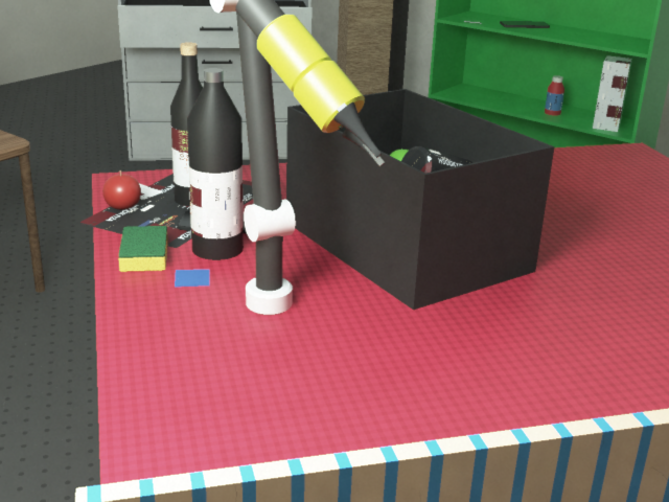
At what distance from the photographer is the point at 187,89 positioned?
158.8cm

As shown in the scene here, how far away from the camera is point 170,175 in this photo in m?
1.816

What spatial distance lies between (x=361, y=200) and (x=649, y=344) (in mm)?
482

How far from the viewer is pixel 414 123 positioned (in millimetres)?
1650

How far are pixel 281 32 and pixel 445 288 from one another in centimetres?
54.8

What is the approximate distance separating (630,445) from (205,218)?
2.697 feet

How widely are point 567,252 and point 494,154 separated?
0.734 ft

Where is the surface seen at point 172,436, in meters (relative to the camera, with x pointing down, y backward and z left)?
(0.221, -1.040, 0.192)

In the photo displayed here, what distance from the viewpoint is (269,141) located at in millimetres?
1229

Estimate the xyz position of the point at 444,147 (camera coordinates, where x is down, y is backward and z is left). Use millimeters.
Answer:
(-187, -1591, -200)

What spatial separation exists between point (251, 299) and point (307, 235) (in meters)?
0.288

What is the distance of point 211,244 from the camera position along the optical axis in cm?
145.5

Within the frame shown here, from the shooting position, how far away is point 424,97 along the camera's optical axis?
63.31 inches

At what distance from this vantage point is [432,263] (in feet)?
4.335

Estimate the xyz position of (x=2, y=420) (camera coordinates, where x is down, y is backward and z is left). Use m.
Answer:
(0.395, -2.026, 0.772)

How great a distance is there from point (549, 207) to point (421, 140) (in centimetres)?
29.9

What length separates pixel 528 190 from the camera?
138.2 centimetres

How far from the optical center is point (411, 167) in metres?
1.267
